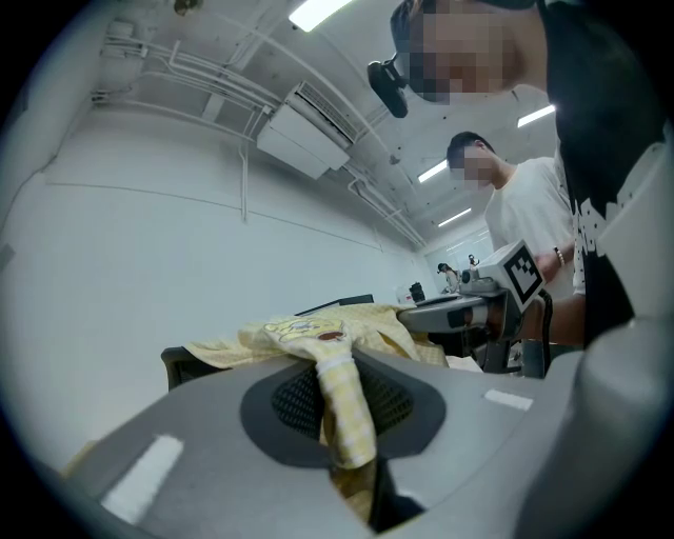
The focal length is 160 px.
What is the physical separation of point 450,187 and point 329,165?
4.116 m

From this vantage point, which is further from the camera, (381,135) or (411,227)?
(411,227)

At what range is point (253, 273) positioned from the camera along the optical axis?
1.055 m

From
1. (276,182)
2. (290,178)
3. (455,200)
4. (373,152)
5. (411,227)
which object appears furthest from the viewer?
(455,200)

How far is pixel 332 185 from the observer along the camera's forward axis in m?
2.667

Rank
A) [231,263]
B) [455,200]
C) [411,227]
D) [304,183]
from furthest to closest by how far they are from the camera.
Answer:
[455,200]
[411,227]
[304,183]
[231,263]

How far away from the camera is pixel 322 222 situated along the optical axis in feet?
6.453

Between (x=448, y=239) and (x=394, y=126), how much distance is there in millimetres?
4478

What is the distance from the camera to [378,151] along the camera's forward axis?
2497 mm

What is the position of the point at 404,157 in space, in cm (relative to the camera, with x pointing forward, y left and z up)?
(271.4, -140.0, 227.8)

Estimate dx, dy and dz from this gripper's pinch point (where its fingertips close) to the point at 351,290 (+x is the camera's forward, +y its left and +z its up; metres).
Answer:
(1.725, -0.169, -0.189)

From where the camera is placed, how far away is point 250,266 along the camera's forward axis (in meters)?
1.053

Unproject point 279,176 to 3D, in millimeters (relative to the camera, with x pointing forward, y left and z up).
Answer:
(1693, 671, 1110)

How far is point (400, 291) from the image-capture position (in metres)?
2.860

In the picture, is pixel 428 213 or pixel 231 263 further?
pixel 428 213

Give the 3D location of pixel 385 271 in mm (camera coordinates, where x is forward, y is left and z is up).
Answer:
(2848, -914, -35)

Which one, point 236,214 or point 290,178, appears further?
point 290,178

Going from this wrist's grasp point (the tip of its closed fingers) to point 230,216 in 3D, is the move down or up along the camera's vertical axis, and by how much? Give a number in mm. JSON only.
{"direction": "up", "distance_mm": 459}

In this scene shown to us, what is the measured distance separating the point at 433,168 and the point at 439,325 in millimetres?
3022

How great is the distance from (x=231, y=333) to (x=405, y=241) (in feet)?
17.796

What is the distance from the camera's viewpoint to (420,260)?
18.414ft

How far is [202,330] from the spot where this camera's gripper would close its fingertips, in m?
0.972

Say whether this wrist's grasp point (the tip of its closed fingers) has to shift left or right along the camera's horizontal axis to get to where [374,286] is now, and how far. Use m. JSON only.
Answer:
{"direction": "right", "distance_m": 0.553}

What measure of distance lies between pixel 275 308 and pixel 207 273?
1.648 ft

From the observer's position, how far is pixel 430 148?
2.526 meters

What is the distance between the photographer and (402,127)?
6.878ft

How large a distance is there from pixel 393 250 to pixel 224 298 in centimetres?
355.4
